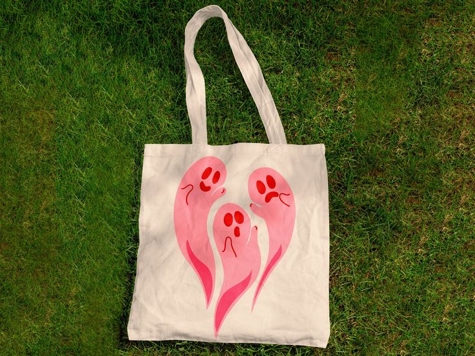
Ignore everything else; how wide is the white tote bag near column 231, row 227 in centimeters? Roughly is fine. Answer: 36 cm.
Along the viewing direction, how far away is the bag strap loop in centimeters? Roughly is fine. Answer: 135 cm.
How wide should I open the fingers to get around the bag strap loop in centimeters? Roughly is fine. Answer: 16 cm.
Give an estimate of the distance between the white tote bag near column 231, row 227 and the bag strap loop near column 245, row 69. Give it in centimeters. Roughly is fine. Answer: 33 cm.
Judging true size rather than image size, which is larger, the bag strap loop or the white tote bag near column 231, row 227? Answer: The white tote bag.
